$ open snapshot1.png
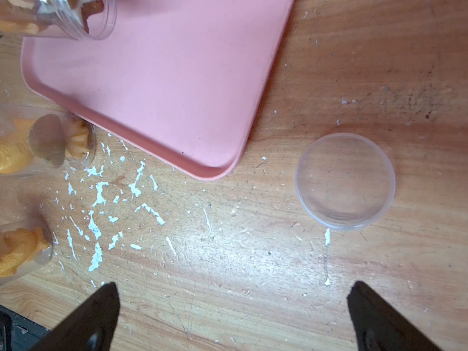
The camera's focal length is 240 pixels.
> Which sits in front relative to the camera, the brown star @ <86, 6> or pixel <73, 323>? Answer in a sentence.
It's pixel <73, 323>.
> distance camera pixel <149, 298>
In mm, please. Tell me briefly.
Estimated at 261 mm.
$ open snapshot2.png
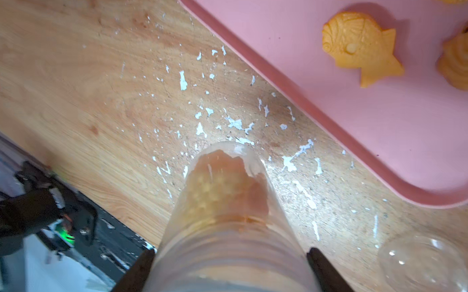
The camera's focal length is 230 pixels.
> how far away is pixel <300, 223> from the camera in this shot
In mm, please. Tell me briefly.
Depth: 233 mm.
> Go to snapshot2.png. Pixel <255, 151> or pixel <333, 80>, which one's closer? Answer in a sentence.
It looks like pixel <333, 80> is nearer.
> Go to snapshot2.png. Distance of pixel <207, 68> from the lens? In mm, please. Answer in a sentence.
It's 233 mm away.
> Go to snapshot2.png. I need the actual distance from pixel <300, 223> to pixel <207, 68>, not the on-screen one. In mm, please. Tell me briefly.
~176 mm
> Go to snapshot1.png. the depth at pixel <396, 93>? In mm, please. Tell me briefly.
156 mm from the camera.
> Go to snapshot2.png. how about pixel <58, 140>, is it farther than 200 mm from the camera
Yes
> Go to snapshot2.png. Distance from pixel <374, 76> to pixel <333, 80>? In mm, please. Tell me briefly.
approx 29 mm
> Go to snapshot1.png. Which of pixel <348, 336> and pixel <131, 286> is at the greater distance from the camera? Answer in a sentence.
Pixel <131, 286> is further.
